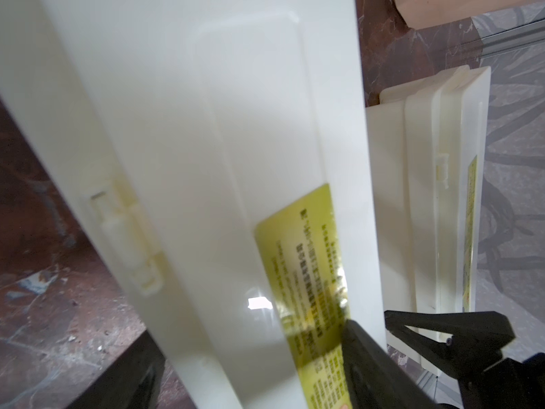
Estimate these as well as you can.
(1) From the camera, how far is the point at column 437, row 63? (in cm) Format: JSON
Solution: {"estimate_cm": 38.8}
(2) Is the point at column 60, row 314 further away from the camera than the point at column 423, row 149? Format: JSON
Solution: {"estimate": false}
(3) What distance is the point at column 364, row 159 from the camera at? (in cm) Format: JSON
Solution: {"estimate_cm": 8.4}
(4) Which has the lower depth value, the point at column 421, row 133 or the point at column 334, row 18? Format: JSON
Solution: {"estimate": "point at column 334, row 18"}
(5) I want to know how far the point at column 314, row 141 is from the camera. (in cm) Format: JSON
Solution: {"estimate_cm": 6.9}
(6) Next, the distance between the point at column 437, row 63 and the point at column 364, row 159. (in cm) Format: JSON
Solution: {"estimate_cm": 42.6}
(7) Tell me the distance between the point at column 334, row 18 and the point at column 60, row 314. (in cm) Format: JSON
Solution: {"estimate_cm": 16.2}
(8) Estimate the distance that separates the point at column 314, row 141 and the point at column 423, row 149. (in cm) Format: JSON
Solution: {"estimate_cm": 17.4}
